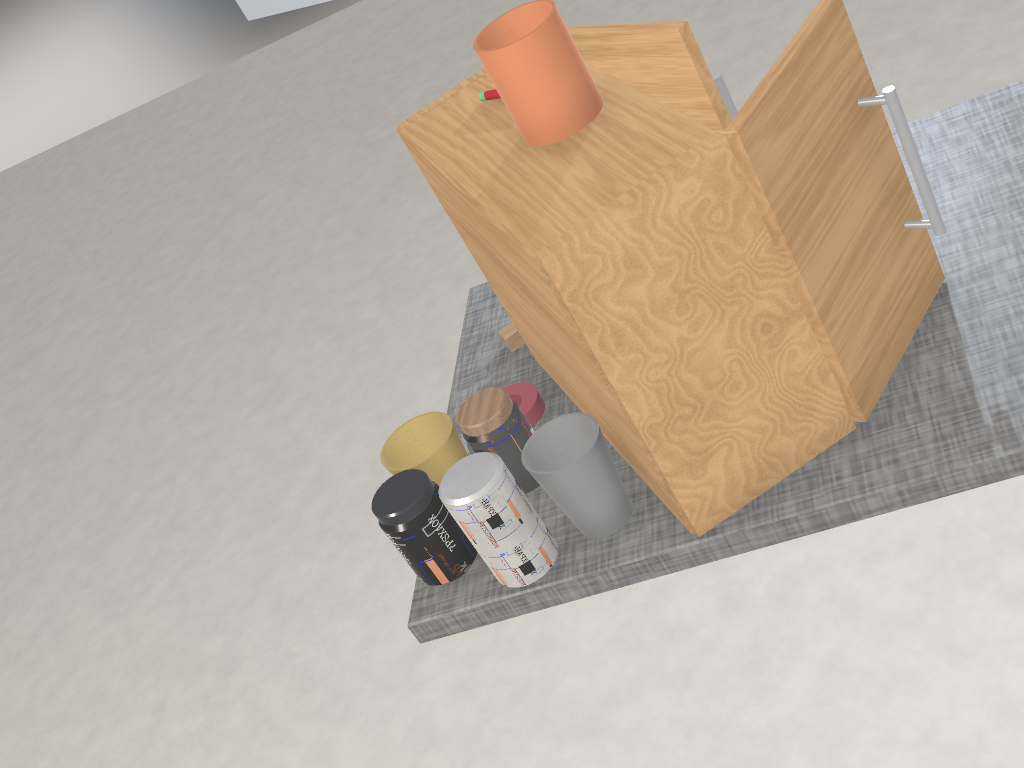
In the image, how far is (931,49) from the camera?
10.891 feet

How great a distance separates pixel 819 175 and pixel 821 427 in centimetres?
22.4

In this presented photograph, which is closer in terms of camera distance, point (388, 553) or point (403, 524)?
point (403, 524)

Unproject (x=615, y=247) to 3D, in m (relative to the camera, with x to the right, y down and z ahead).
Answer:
(0.080, -0.106, 1.049)

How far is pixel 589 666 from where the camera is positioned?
2.31 meters

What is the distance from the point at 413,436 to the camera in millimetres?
1394

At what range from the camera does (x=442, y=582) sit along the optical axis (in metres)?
1.31

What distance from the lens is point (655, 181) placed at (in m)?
1.04

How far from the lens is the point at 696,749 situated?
207.9 centimetres

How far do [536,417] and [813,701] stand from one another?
33.82 inches

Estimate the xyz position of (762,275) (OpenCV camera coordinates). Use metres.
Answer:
(0.205, -0.089, 1.108)

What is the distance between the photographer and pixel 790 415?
3.869 feet

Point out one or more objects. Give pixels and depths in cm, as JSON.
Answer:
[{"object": "can", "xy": [498, 519], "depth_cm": 120.9}, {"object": "jar", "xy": [498, 430], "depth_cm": 131.6}]

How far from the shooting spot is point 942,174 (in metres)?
1.44

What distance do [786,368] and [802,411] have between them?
0.05m

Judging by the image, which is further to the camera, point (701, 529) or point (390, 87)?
point (390, 87)

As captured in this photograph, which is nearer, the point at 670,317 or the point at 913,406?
the point at 670,317

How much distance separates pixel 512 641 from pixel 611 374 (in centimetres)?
143.4
